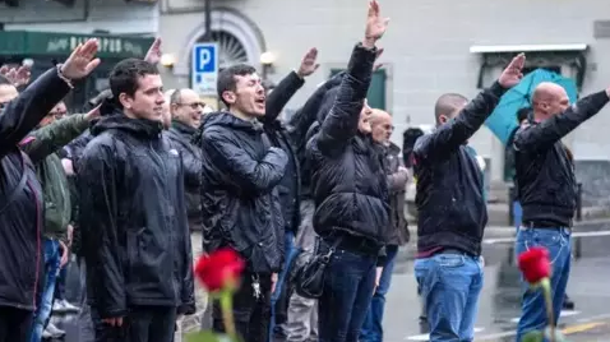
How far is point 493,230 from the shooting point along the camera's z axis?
55135 millimetres

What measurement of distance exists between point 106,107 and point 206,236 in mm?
2025

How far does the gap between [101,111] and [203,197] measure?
2.02 meters

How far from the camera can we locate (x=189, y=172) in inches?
831

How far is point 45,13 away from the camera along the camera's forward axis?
74.9 m

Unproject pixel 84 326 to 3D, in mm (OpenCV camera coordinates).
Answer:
(-1361, 959, 20815)

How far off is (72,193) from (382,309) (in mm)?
3462

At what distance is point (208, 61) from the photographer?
4727cm

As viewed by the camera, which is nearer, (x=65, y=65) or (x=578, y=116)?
(x=65, y=65)

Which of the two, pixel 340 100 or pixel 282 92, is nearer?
pixel 340 100

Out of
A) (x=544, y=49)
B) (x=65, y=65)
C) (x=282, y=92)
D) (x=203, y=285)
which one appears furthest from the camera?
(x=544, y=49)

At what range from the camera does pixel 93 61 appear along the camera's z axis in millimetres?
13576

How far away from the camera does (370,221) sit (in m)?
18.1

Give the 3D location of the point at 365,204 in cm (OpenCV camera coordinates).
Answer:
(33, 18, 1822)

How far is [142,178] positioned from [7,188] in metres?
1.57

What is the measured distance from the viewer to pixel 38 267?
14.4m

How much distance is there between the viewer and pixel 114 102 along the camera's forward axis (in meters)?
16.3

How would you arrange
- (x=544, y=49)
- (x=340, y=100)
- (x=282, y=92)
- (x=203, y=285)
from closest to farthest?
1. (x=203, y=285)
2. (x=340, y=100)
3. (x=282, y=92)
4. (x=544, y=49)

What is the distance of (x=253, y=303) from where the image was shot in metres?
18.0

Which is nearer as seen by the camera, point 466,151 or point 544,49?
point 466,151

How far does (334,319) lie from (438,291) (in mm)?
591

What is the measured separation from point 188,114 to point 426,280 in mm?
3907

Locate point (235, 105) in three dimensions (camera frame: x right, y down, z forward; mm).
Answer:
(-380, -359, 18418)
